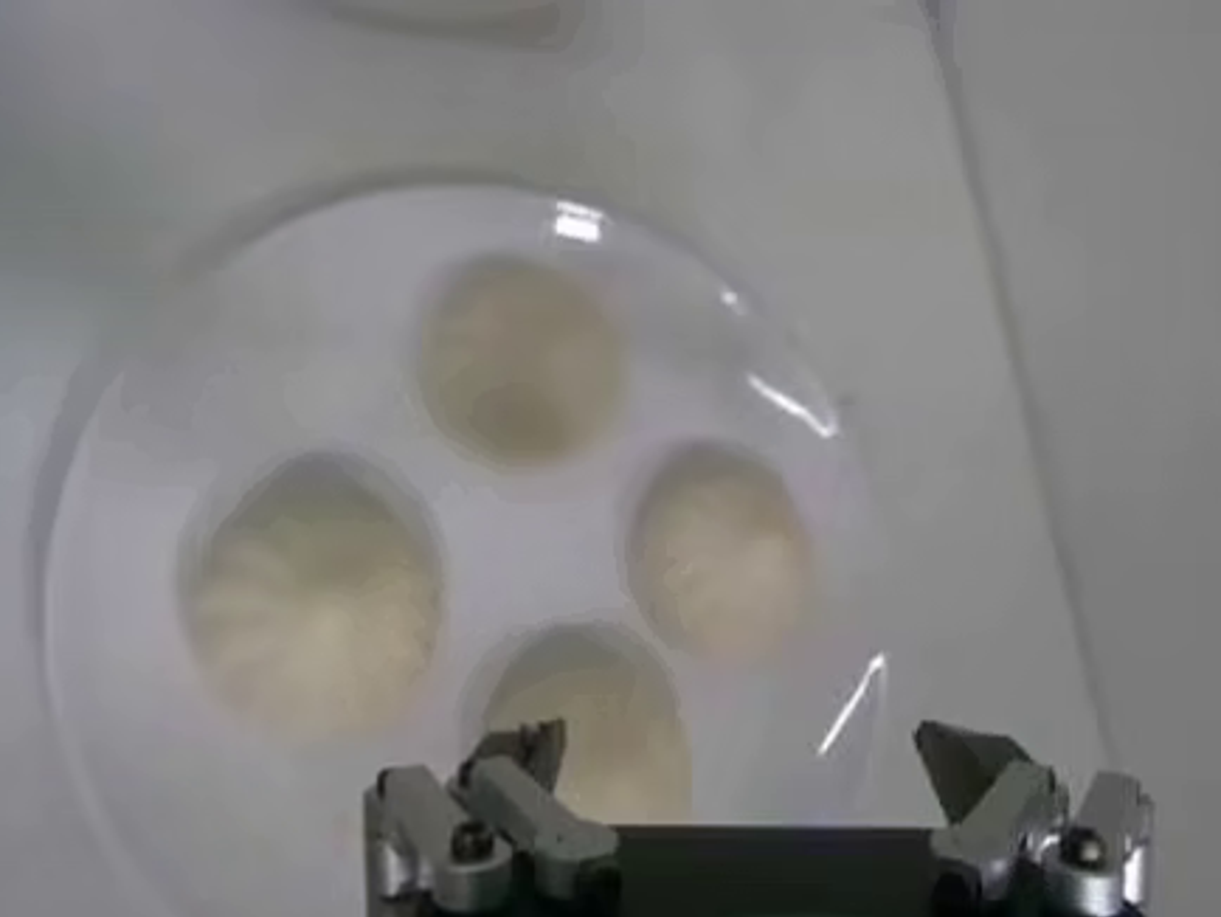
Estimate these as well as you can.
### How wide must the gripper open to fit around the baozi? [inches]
Approximately 3.3 inches.

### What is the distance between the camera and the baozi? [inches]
Roughly 14.5 inches from the viewpoint.

